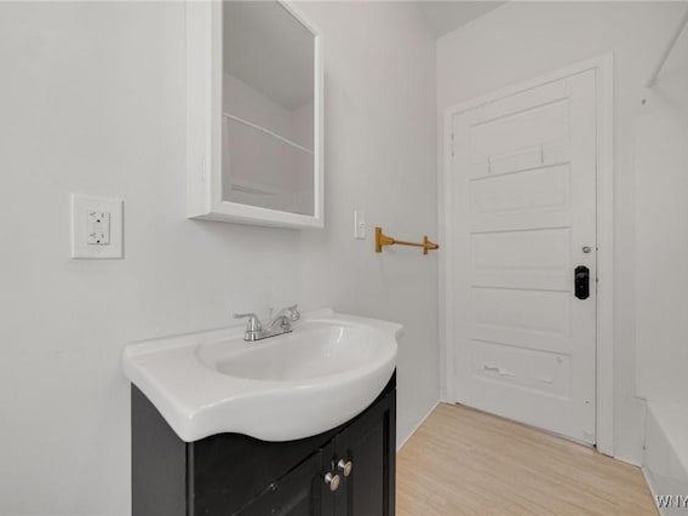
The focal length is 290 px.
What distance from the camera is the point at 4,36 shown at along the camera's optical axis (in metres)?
0.51

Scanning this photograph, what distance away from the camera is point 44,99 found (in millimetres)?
544

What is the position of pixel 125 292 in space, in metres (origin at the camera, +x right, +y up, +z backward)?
(-0.48, -0.08, -0.64)

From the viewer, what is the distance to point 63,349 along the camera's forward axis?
1.85 feet

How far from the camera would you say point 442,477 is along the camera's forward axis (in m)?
1.33

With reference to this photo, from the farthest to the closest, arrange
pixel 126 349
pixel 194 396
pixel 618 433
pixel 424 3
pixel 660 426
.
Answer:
1. pixel 424 3
2. pixel 618 433
3. pixel 660 426
4. pixel 126 349
5. pixel 194 396

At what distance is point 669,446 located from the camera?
112cm

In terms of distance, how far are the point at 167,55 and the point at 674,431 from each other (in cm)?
215

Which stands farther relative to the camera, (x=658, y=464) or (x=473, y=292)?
(x=473, y=292)

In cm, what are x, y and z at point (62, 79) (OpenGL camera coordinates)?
(-55, 35, -56)

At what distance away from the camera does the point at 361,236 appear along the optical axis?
131cm

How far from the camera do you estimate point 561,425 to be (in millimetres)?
1619

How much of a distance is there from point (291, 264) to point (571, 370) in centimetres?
165

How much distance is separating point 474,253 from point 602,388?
93cm

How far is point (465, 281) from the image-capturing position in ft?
6.36

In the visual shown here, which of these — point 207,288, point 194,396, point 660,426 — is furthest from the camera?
point 660,426

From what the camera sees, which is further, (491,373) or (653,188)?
(491,373)

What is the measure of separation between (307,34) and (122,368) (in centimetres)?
109

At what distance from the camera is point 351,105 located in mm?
1282

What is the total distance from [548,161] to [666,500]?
5.07 ft

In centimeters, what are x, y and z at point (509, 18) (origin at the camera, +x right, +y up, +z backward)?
(100, 145, -178)

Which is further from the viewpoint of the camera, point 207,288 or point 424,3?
point 424,3

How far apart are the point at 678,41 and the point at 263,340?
2.20 meters
